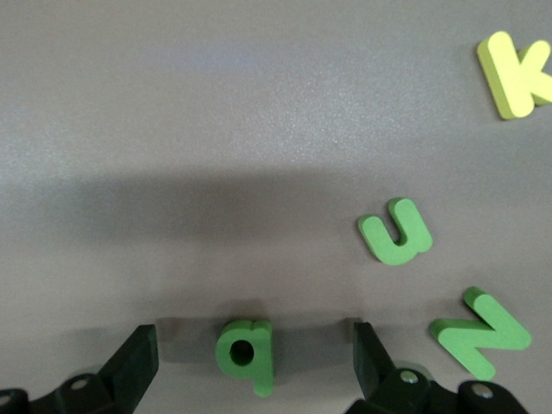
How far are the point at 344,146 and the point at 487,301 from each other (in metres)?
0.088

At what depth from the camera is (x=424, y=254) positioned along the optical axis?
5.61 inches

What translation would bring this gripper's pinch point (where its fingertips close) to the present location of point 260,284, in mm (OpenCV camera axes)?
(4, -27, -19)

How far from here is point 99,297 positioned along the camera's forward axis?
146 millimetres

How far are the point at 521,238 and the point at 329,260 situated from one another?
0.271ft

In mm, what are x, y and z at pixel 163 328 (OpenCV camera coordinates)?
(-51, 53, 148)

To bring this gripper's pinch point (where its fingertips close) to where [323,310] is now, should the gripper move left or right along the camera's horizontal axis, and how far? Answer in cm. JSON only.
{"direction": "right", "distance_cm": 3.1}

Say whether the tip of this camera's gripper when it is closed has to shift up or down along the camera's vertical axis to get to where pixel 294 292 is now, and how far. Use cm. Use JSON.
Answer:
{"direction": "up", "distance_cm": 2.3}

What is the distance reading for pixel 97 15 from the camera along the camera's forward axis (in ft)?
0.430

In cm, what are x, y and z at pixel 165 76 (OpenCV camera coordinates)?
(-4.5, -5.3, 13.4)

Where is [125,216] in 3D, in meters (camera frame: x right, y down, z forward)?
(-0.065, 0.003, 0.141)

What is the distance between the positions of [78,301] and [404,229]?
143 millimetres

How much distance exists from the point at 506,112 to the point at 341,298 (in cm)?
10.0

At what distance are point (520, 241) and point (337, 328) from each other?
87mm

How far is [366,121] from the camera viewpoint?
0.135 m

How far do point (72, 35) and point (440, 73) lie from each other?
14.8 centimetres

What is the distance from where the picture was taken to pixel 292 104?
135 mm

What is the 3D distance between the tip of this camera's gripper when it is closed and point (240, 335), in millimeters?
27

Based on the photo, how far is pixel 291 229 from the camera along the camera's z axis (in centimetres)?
14.1

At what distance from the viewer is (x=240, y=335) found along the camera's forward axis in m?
0.138

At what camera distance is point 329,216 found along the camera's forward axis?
0.141m

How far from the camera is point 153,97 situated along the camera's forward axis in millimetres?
135
